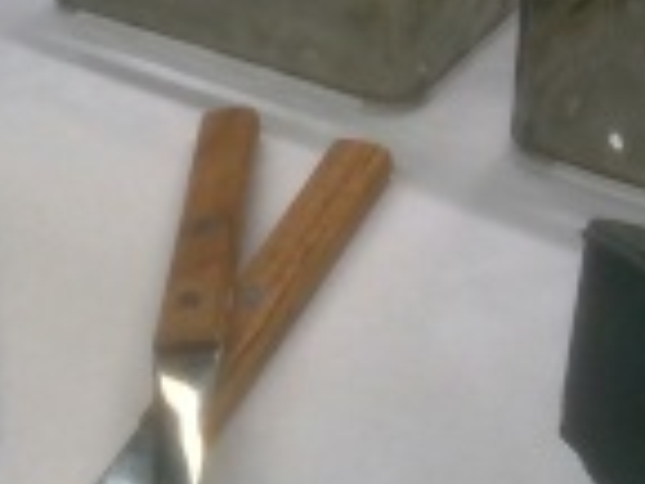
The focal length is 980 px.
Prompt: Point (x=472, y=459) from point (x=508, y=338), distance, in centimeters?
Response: 3.2 centimeters.

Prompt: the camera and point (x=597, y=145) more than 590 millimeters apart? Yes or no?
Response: No.

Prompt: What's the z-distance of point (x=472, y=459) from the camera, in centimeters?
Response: 19.0 centimeters.

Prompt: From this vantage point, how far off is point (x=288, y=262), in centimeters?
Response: 22.0 centimeters.

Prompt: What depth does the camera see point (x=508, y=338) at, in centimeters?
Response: 21.2 centimeters.

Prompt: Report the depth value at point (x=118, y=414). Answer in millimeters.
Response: 201 millimeters.

